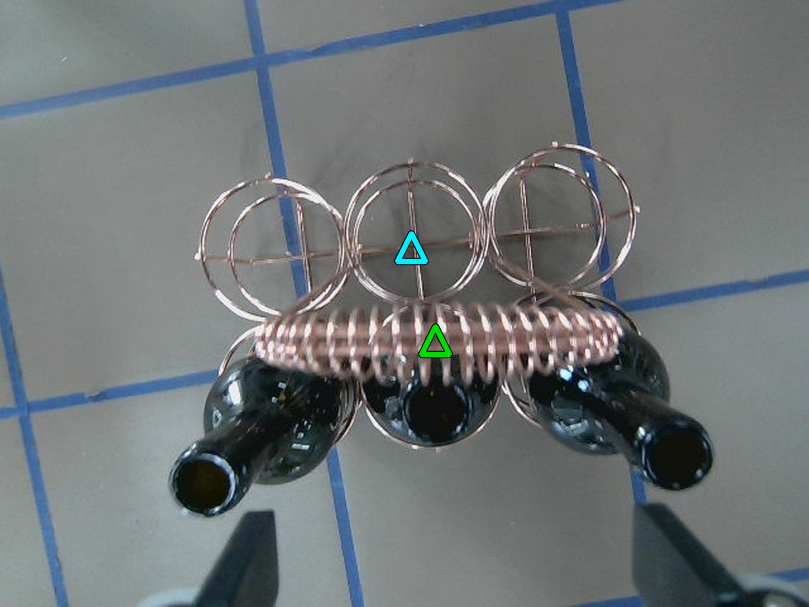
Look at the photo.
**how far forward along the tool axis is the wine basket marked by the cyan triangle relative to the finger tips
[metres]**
0.307 meters

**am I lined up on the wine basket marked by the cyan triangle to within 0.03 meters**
nope

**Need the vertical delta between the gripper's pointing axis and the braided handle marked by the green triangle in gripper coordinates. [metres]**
up by 0.052 meters

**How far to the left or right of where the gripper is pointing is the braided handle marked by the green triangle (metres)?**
left by 0.005 meters

